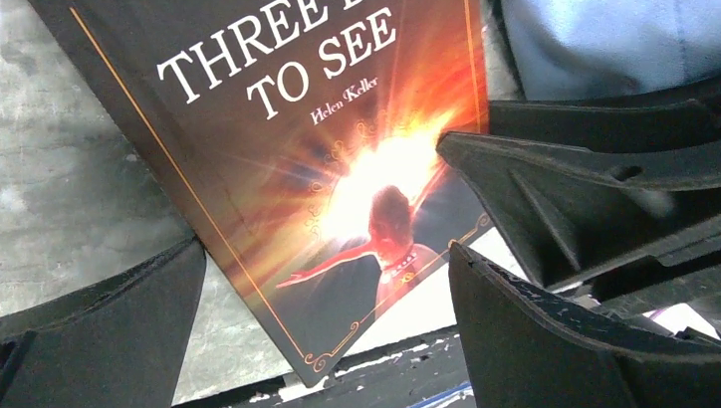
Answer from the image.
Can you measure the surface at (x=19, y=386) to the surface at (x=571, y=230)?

roughly 17.7 centimetres

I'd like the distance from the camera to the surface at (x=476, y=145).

roughly 18.8 centimetres

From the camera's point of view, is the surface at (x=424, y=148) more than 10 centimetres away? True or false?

true

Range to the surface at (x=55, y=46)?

roughly 11.3 centimetres

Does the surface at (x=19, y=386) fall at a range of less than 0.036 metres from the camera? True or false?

false

